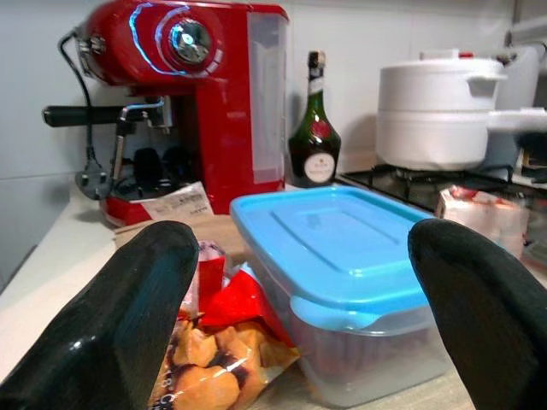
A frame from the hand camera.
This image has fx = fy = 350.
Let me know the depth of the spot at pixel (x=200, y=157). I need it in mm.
Estimated at 480 mm.

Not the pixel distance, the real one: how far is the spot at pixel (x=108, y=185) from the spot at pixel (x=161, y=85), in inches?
Close to 6.0 in.

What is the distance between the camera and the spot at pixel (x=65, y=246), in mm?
428 mm.

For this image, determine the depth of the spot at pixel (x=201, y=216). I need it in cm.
Around 46.9 cm.

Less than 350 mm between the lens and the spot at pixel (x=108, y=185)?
No

